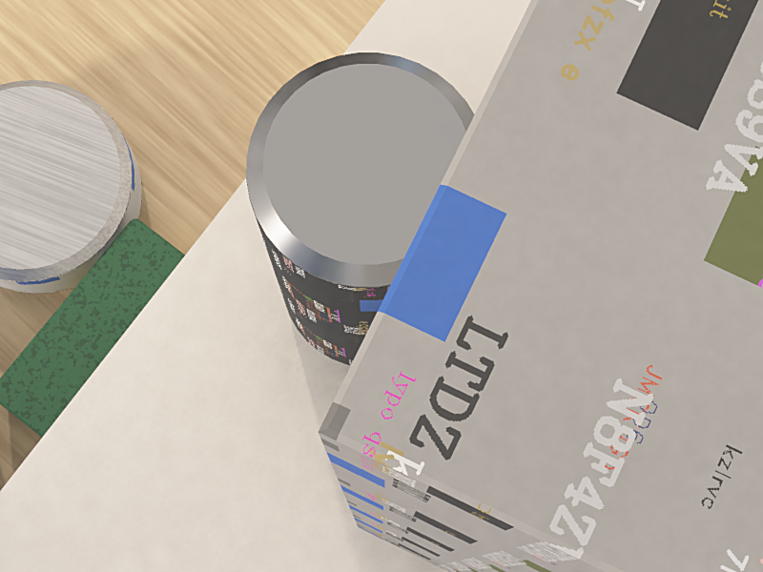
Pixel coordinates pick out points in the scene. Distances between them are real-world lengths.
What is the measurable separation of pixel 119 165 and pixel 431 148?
311mm

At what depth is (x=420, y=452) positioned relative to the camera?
0.154 meters

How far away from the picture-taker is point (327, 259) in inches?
12.62

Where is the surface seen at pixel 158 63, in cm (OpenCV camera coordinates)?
(-9.7, -9.7, 65.7)

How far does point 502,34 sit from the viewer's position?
471 millimetres

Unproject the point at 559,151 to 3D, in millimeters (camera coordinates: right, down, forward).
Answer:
(19, -14, 160)

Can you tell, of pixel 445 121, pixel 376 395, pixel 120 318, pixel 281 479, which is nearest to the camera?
pixel 376 395

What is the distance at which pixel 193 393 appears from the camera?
0.449 meters

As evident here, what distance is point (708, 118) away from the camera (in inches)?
6.34

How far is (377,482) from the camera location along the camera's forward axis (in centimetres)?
19.1

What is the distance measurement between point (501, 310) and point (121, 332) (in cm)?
46.3

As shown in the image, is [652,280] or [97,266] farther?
[97,266]

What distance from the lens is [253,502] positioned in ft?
1.453

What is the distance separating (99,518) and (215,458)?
38mm

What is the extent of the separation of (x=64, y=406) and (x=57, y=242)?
0.066m

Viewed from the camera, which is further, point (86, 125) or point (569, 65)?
point (86, 125)

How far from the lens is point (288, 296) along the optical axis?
0.388 m
